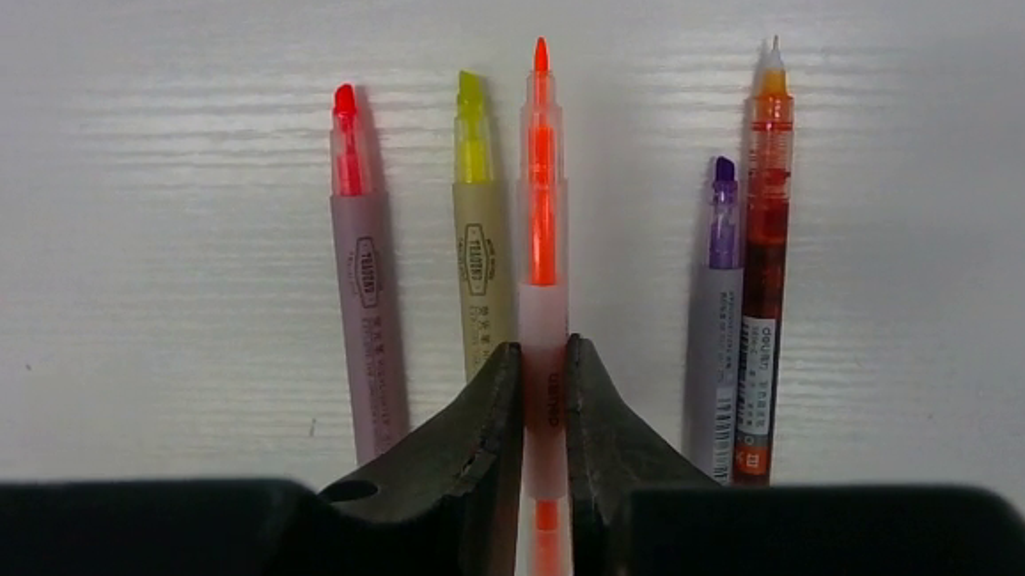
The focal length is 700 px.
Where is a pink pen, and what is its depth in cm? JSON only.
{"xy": [380, 413], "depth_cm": 17.7}
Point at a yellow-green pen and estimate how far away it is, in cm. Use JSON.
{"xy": [479, 192], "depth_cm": 16.5}
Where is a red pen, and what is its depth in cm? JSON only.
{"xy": [770, 146], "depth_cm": 16.3}
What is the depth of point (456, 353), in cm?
17.9
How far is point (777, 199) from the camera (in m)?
0.16
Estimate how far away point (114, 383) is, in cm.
18.3
